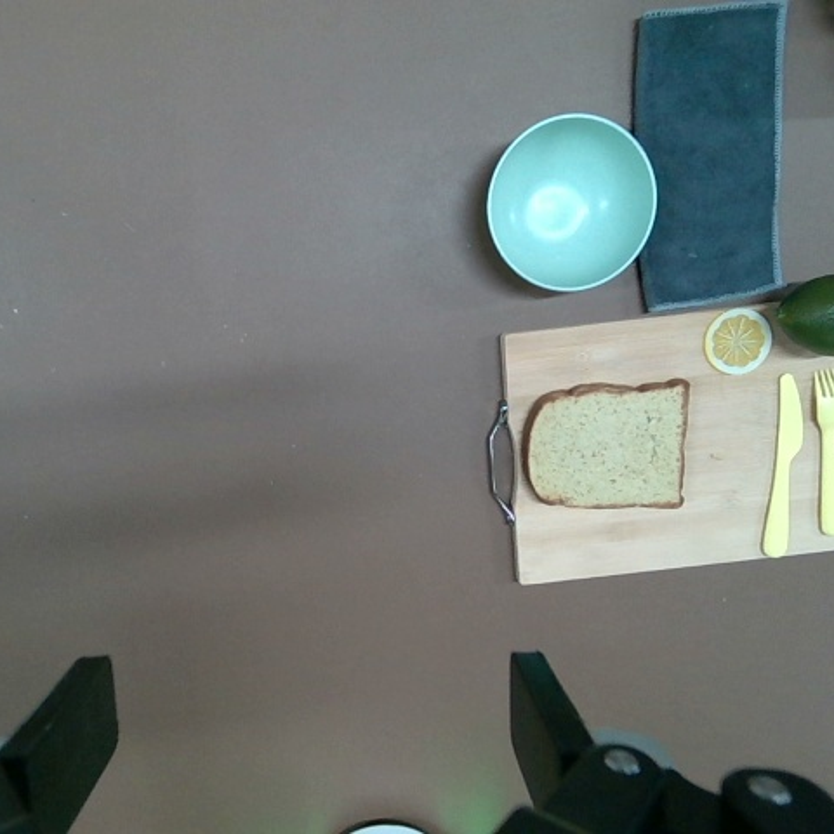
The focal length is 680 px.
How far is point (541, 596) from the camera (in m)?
0.639
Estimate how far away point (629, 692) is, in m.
0.660
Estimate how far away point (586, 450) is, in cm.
60.6
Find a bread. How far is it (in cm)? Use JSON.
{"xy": [603, 443], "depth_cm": 60.5}
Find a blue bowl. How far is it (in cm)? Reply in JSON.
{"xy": [572, 186], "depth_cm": 56.0}
